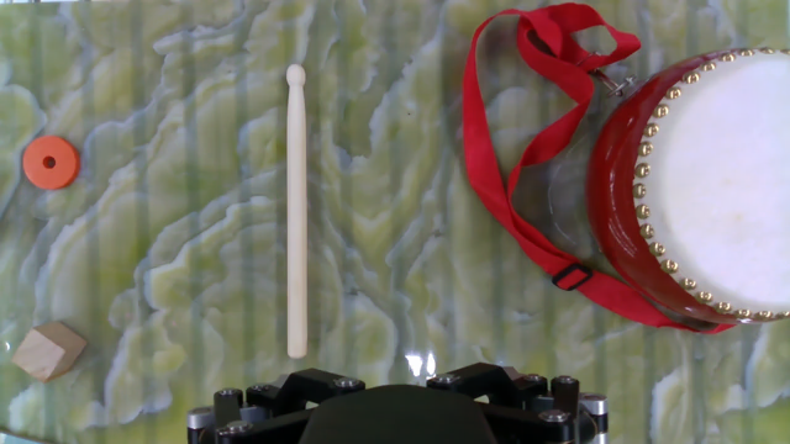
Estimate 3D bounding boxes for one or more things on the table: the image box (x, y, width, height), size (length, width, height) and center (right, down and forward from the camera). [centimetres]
wooden block: [12, 322, 74, 60]; [3.7, 3.7, 3.2]; [-25.9, 9.8, 42.9] cm

